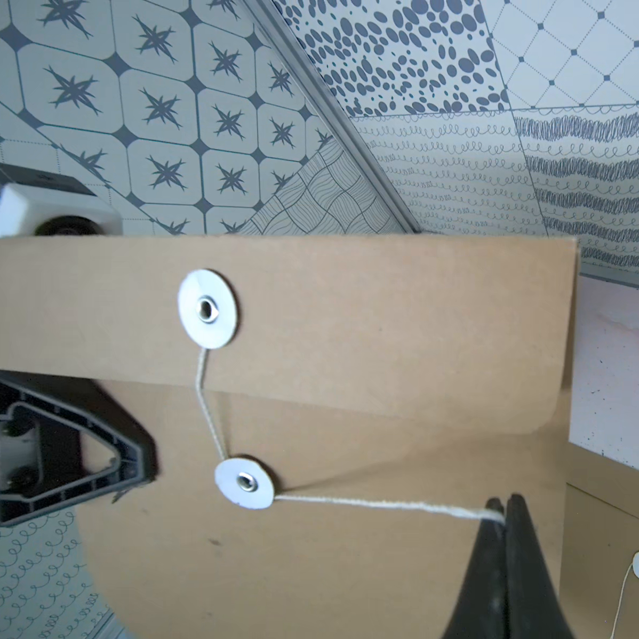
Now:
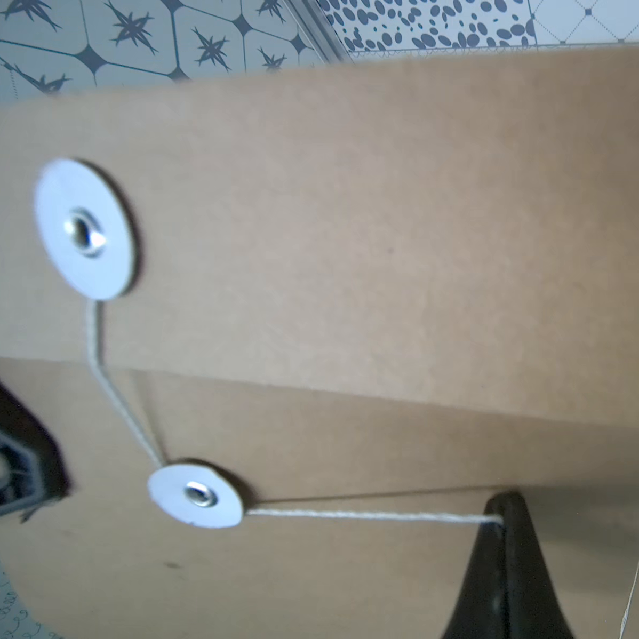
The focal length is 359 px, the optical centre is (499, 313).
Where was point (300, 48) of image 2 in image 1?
[307, 116]
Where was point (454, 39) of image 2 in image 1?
[440, 105]
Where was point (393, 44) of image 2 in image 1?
[388, 110]
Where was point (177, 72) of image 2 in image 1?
[198, 143]
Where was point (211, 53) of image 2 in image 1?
[228, 125]
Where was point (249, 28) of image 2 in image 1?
[262, 102]
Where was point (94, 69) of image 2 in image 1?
[127, 144]
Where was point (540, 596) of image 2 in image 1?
on the gripper
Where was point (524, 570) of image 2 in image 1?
on the gripper
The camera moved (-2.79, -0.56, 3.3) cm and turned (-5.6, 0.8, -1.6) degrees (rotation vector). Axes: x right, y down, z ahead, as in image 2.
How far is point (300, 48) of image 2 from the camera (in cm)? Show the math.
Same point in image 1: (307, 116)
Lens distortion: small, but non-square pixels can throw off triangulation
Depth by eye ≈ 58.7 cm
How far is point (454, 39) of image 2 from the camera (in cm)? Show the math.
Same point in image 1: (440, 105)
Lens distortion: small, but non-square pixels can throw off triangulation
Depth by eye ≈ 48.2 cm
